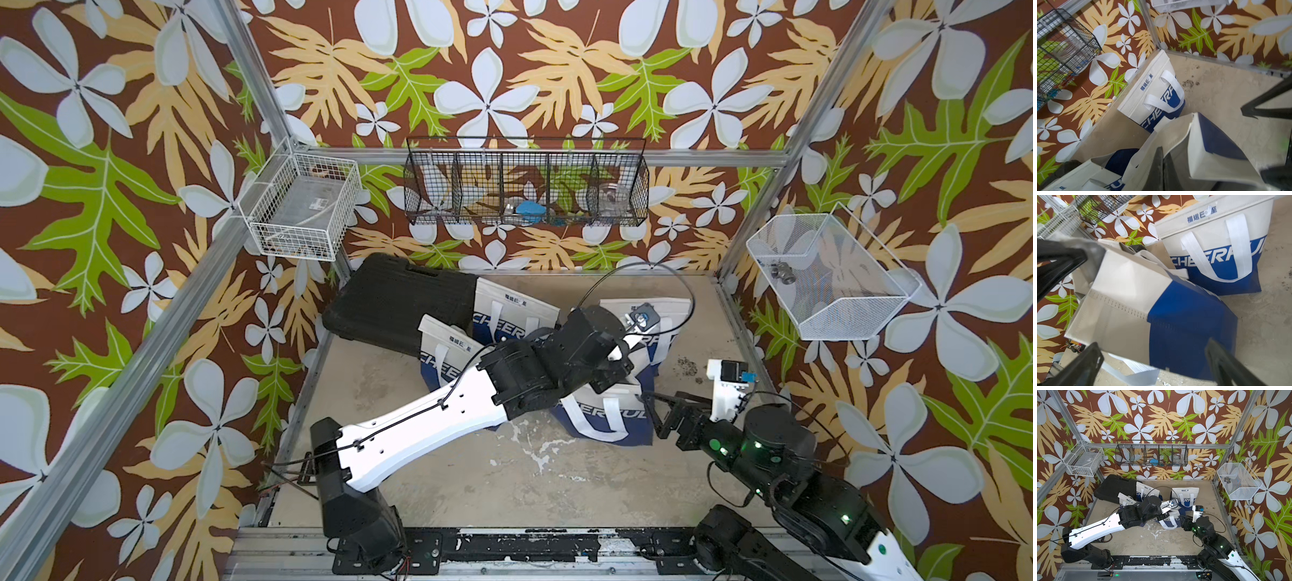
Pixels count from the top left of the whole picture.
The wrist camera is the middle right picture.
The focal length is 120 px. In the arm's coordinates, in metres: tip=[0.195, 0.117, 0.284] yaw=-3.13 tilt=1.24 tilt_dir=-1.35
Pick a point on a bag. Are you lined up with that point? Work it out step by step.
Bag: pixel (1167, 318)
Where the gripper would land if lowered straight down: (1188, 364)
Error right in the image ≈ -0.008 m
Error up in the image ≈ 0.043 m
Image right, in the arm's axes = (cos(yaw), sin(yaw)) = (cos(-3.13), sin(-3.13)) = (-1.000, -0.012)
Image up, in the arm's axes = (-sin(yaw), cos(yaw)) = (0.012, -1.000)
Move = error right × image right + error up × image up = -0.008 × (-1.000, -0.012) + 0.043 × (0.012, -1.000) = (0.009, -0.043) m
New position = tip + move = (0.195, 0.117) + (0.009, -0.043) = (0.204, 0.074) m
Distance to move = √(0.009² + (-0.043)²) = 0.044 m
Lined up (within 0.02 m)? 0.044 ≥ 0.02, so no
